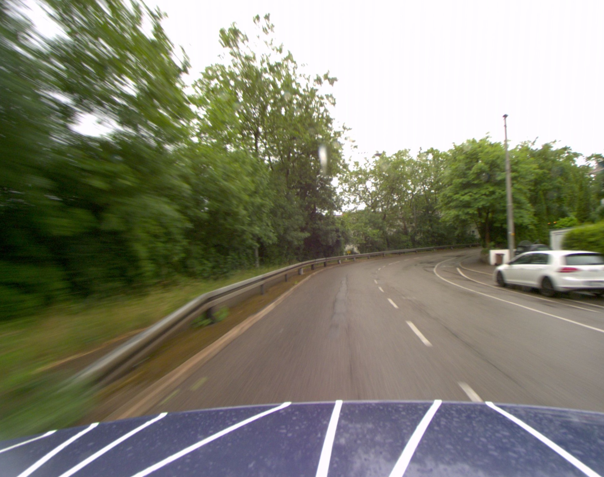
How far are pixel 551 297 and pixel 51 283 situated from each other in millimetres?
12445

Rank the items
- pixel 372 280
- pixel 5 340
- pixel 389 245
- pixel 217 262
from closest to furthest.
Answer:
pixel 5 340, pixel 217 262, pixel 372 280, pixel 389 245

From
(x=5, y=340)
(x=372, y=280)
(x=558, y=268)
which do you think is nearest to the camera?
(x=5, y=340)

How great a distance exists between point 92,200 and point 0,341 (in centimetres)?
271

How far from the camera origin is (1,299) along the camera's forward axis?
562 centimetres

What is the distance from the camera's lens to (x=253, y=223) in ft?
46.0

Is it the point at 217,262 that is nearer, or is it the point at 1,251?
the point at 1,251

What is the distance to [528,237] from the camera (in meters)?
21.3

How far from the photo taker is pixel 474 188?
22.0m

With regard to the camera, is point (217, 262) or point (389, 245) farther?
point (389, 245)

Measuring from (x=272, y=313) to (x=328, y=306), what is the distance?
168 centimetres

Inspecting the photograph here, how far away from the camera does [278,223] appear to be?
1919cm

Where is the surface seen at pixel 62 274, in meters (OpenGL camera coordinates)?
(-5.32, -0.85, -7.38)

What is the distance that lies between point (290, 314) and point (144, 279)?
12.4 ft

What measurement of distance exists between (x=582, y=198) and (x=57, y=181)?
3860 cm

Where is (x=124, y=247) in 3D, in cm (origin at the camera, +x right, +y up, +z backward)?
(-473, -27, -874)

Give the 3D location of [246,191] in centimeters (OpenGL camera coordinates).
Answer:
(-193, 173, -1131)

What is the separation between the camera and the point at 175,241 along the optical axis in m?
9.94

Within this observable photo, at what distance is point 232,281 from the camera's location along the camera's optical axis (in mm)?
12768

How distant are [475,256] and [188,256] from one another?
96.8 feet

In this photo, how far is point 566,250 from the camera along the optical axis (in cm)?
1215

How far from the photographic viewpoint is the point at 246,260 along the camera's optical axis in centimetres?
1790

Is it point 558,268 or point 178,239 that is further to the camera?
point 178,239
